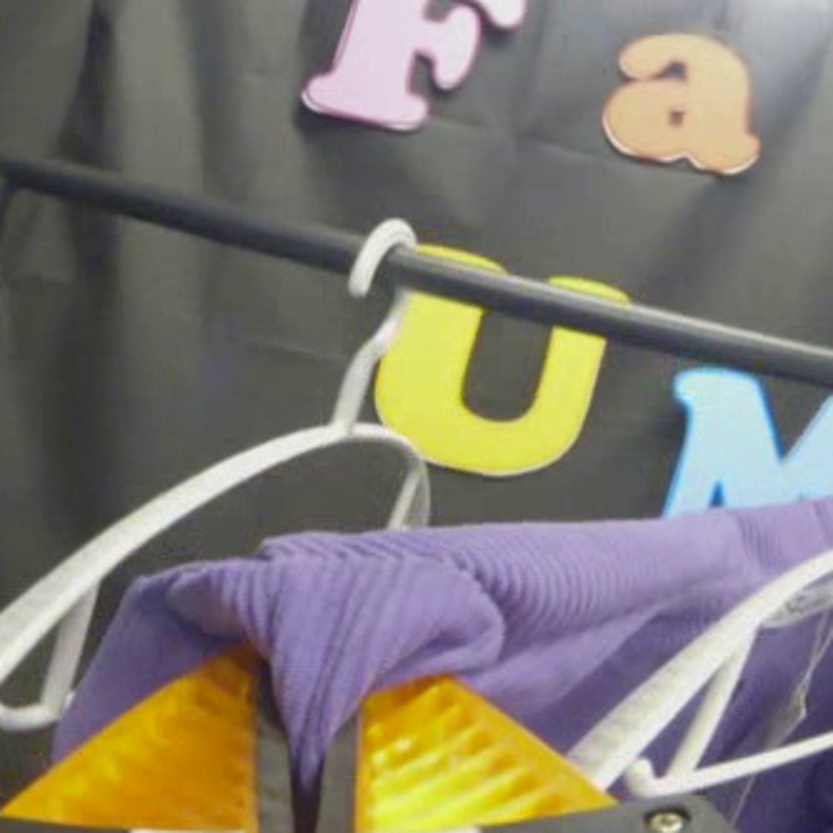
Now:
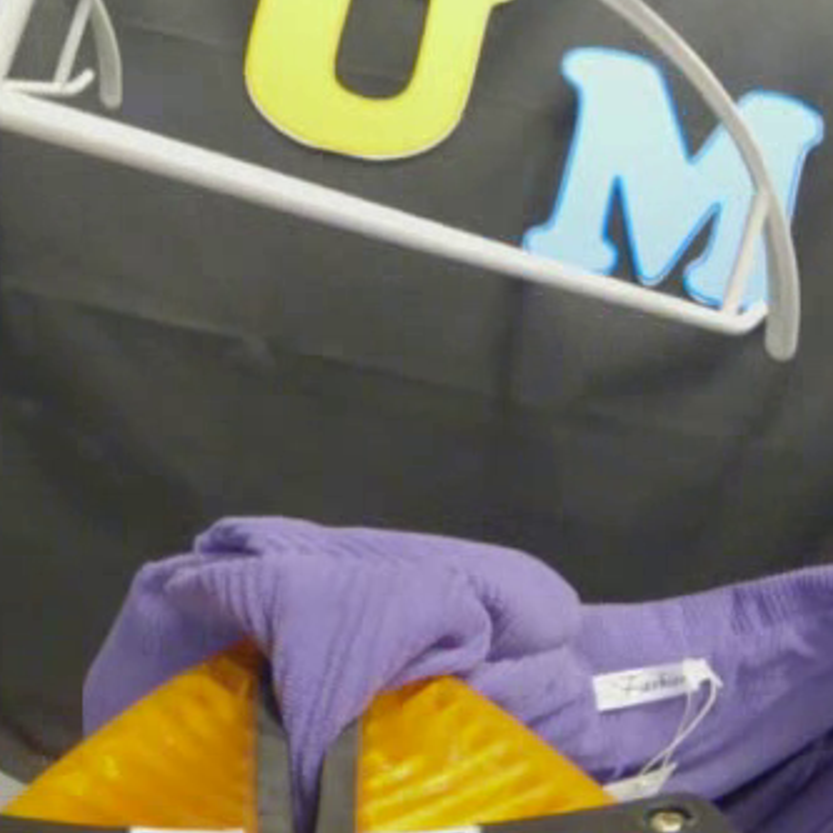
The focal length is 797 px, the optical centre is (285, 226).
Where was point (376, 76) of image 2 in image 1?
[500, 400]
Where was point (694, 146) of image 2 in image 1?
[785, 448]
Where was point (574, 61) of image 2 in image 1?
[683, 382]
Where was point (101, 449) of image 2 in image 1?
hidden
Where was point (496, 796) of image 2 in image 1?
on the gripper
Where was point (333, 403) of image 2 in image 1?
hidden
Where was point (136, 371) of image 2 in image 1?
hidden
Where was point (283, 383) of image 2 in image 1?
hidden
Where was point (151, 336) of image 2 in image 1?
hidden
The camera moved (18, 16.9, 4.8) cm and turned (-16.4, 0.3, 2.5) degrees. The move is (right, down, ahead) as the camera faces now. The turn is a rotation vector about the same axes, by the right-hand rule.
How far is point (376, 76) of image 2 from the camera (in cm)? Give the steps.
In image 1: (500, 400)
Lens distortion: too large to triangulate
Depth ≈ 103.8 cm
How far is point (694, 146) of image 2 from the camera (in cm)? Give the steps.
In image 1: (785, 448)
Lens distortion: too large to triangulate
Depth ≈ 96.4 cm
